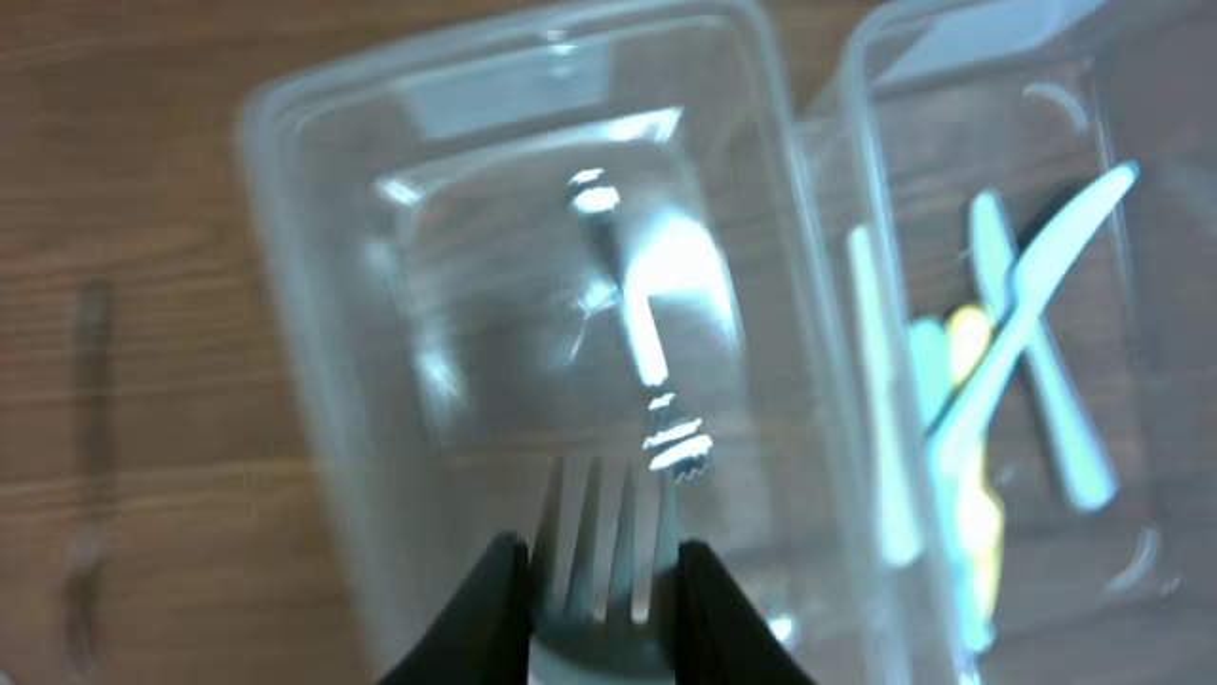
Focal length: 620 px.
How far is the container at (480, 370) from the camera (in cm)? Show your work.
Actual span ≈ 27.6 cm
Edge pixels: (313, 439), (835, 318)
Span in the image = √((835 − 313)² + (439 − 318)²) = 536 px
Depth = focal length × actual span ÷ span in the image = 620 × 27.6 ÷ 536 = 31.9 cm
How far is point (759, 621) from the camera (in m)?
0.07
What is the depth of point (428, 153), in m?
0.29
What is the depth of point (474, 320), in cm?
31.4
